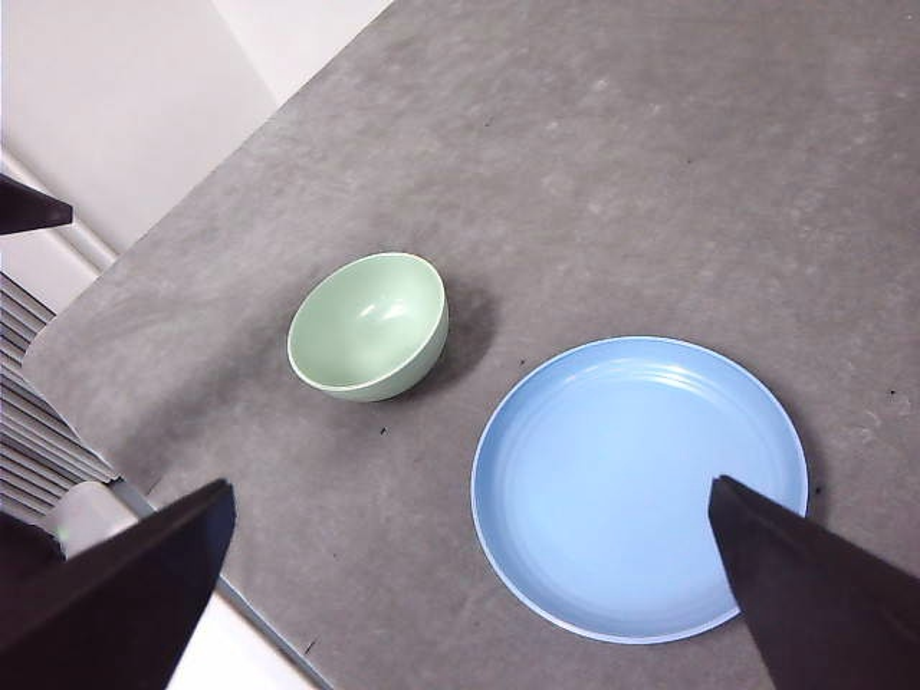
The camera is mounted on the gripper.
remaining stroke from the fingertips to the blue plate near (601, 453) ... 270 millimetres
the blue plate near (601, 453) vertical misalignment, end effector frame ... Down by 152 millimetres
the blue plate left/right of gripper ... Right
